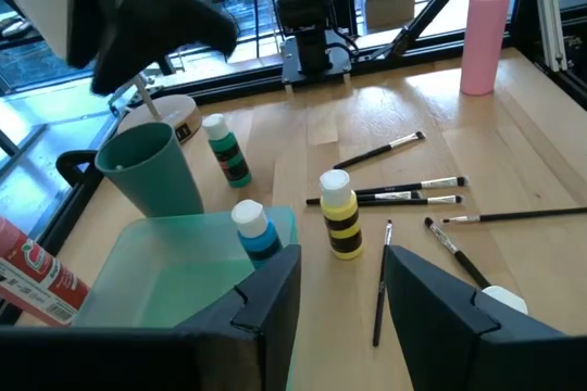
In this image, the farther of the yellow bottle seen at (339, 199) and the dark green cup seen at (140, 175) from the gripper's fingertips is the dark green cup.
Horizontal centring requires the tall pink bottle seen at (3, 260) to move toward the right.
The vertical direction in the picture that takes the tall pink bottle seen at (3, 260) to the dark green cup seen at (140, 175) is up.
